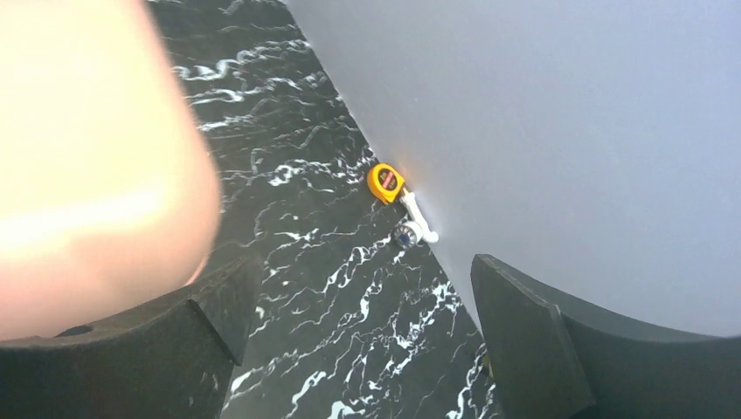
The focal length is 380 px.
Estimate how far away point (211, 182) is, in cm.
25.5
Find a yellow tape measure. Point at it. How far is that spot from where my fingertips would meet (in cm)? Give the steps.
Where the fingertips would meet: pixel (366, 261), depth ≈ 14.9 cm
Yellow tape measure: pixel (384, 178), depth ≈ 61.5 cm
Forward = object depth - fingertip depth = 61.5 - 14.9 = 46.6 cm
Right of the fingertips ≈ 2.4 cm
Down from the fingertips ≈ -7.5 cm
Distance = √(forward² + right² + down²) = √(46.6² + 2.4² + (-7.5)²) = 47.3 cm
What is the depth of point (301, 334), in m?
0.470
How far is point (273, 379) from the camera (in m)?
0.433
